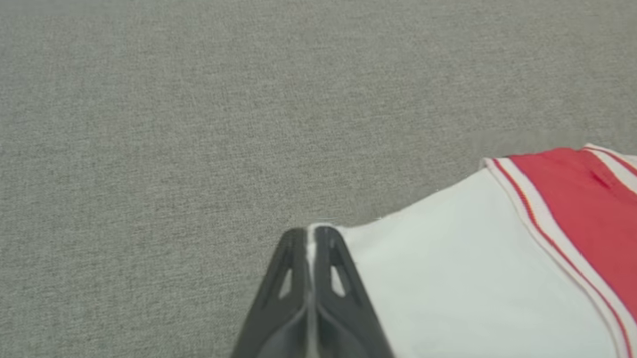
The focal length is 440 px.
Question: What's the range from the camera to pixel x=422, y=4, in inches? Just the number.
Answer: 12.1

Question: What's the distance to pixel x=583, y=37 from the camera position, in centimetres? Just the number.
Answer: 30.2

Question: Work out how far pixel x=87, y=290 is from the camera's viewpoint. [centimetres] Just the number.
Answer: 17.2

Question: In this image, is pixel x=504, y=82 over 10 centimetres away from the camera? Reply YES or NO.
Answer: YES.

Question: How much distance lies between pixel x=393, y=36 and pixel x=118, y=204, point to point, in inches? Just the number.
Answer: 7.6

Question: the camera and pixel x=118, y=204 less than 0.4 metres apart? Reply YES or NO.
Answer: YES.

